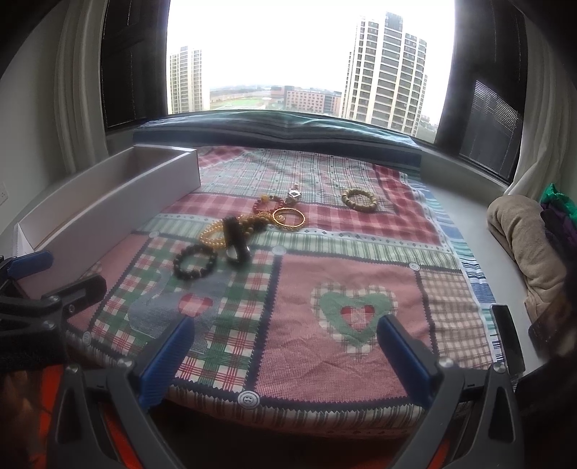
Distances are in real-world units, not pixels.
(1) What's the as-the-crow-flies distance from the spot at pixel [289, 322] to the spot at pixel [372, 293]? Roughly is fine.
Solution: 132 millimeters
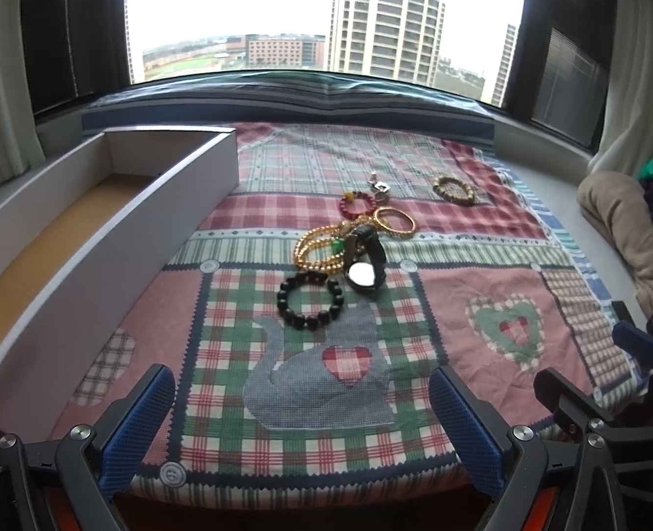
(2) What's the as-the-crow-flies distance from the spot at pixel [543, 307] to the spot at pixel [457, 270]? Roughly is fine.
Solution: 150 millimeters
